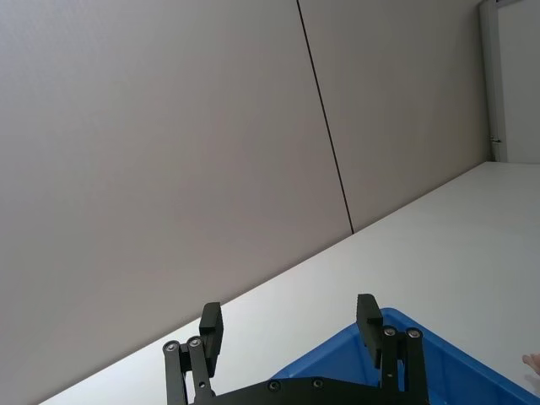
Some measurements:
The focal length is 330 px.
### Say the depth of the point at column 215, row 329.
6.4in.

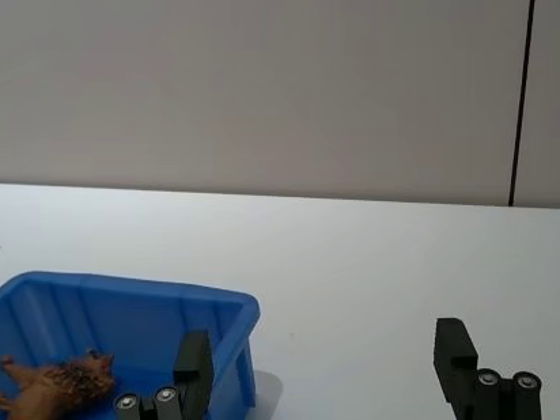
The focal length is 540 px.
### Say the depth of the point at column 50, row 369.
13.5in.

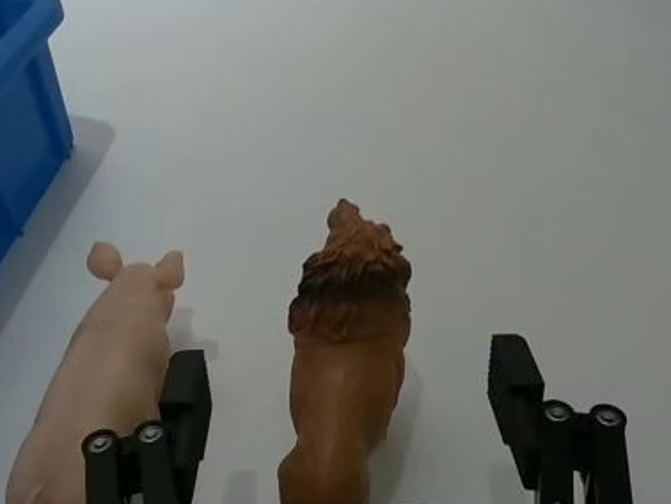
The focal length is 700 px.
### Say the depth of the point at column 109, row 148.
12.4in.

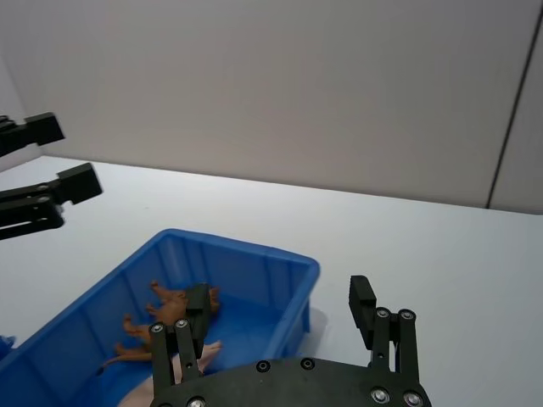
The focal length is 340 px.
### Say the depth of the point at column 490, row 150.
17.4in.

